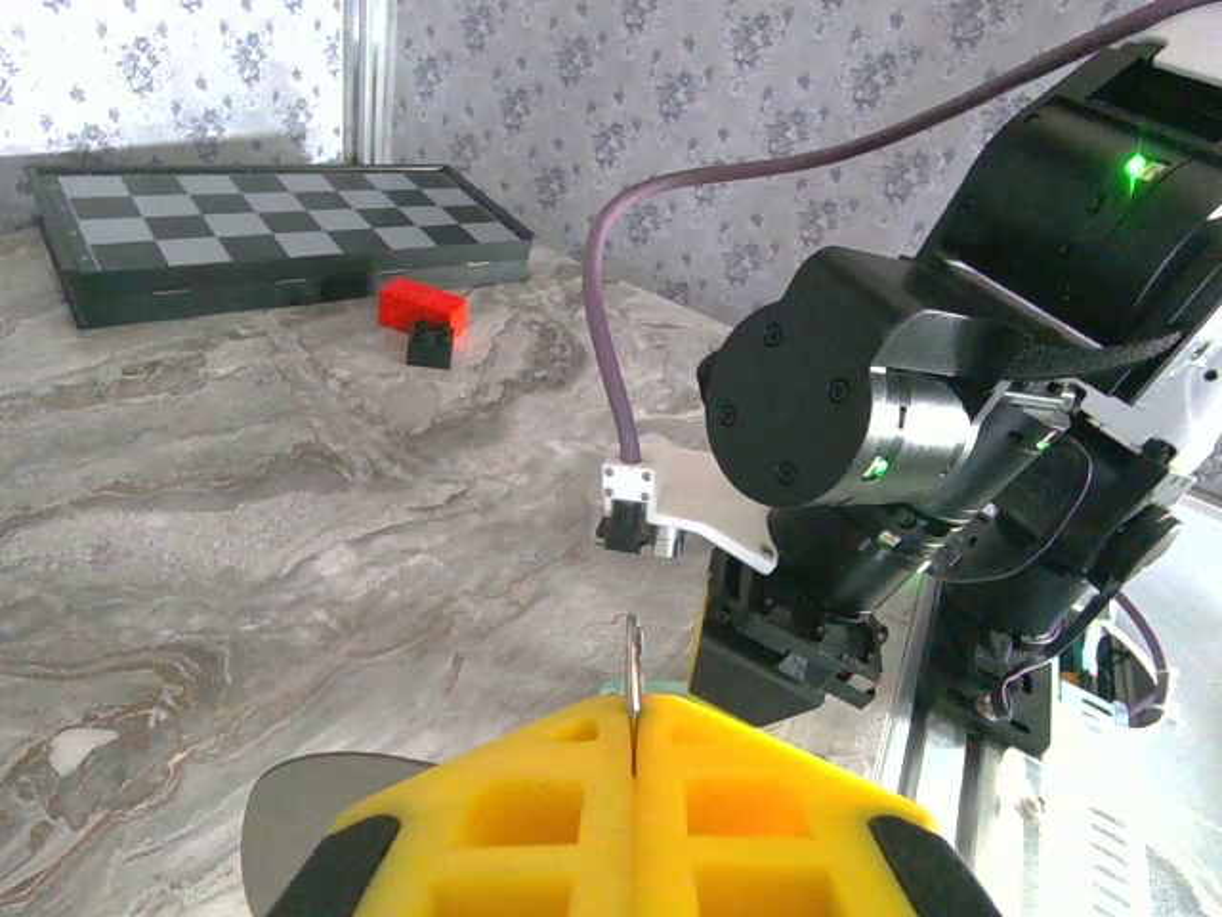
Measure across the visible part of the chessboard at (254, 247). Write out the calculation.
Real span ~ 34.7 cm
Opposite edges: (50, 247), (527, 247)
Span in pixels = 527 - 50 = 477 px
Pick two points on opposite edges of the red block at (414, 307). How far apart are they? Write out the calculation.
Real span ~ 6.6 cm
Opposite edges: (381, 299), (466, 320)
Span in pixels = sqrt((466 - 381)**2 + (320 - 299)**2) = 88 px
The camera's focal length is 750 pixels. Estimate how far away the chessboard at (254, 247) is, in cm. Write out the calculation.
Depth = focal length * real span / span in pixels = 750 * 34.7 / 477 = 54.6 cm
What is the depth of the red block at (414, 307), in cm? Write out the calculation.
Depth = focal length * real span / span in pixels = 750 * 6.6 / 88 = 56.2 cm
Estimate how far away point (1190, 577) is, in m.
0.55
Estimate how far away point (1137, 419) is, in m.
0.35
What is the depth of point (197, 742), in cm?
30.0
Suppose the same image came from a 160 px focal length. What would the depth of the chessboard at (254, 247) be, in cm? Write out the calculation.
Depth = focal length * real span / span in pixels = 160 * 34.7 / 477 = 11.6 cm
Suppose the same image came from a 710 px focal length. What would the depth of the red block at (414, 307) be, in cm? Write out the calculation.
Depth = focal length * real span / span in pixels = 710 * 6.6 / 88 = 53.2 cm
